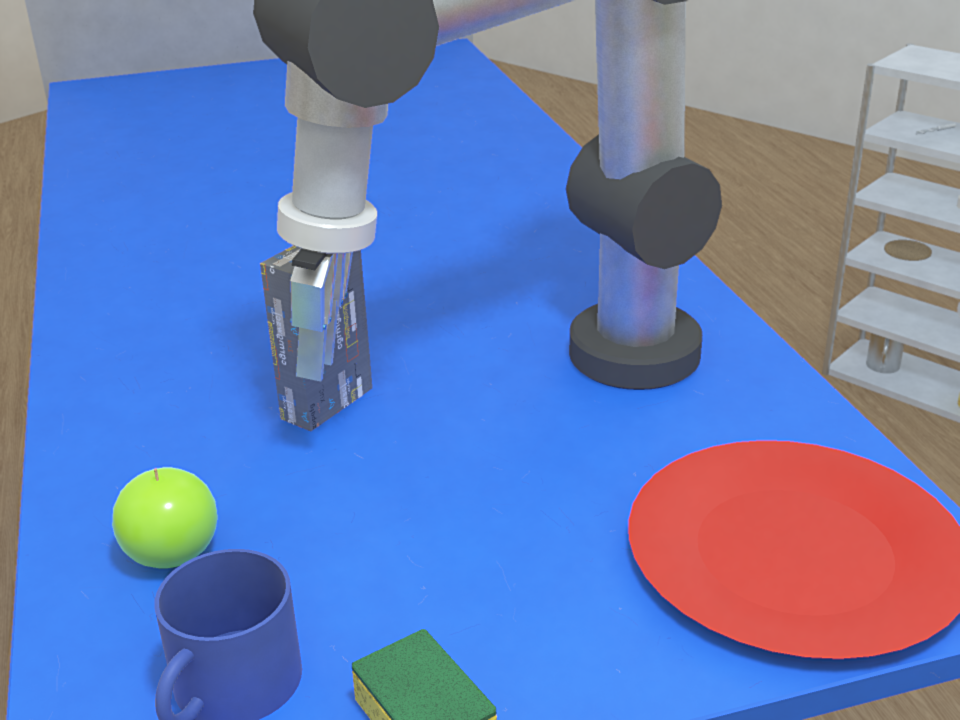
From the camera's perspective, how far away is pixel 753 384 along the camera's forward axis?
1.160 metres

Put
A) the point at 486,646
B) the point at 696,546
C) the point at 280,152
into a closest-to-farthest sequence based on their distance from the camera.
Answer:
the point at 486,646 < the point at 696,546 < the point at 280,152

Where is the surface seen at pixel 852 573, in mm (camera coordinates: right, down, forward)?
(290, 166, 914)

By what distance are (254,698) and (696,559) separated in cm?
35.8

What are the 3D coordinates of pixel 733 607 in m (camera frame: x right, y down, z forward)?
(0.189, 0.185, 0.877)

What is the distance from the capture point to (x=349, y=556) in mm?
952

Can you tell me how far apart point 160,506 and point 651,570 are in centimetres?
38.1

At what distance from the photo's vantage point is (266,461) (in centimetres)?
106.8

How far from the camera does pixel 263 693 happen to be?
79.9cm

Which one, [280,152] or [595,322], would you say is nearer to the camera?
[595,322]

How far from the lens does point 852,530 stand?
959mm

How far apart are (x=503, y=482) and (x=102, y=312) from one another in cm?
55.5

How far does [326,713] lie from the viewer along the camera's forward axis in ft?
2.660

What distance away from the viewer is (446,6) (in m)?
0.874

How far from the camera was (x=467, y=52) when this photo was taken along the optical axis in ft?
7.065

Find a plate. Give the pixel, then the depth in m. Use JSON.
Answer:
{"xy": [799, 549], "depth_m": 0.940}

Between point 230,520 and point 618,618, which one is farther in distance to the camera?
point 230,520

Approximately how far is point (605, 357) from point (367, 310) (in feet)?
0.990
